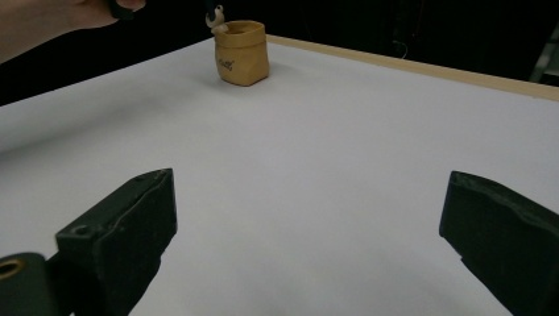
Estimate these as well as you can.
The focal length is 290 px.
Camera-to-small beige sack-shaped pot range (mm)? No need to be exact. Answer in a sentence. The z-distance from the camera to the small beige sack-shaped pot is 400 millimeters.
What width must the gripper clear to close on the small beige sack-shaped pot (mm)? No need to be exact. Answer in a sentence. The breadth of the small beige sack-shaped pot is about 77 millimeters.
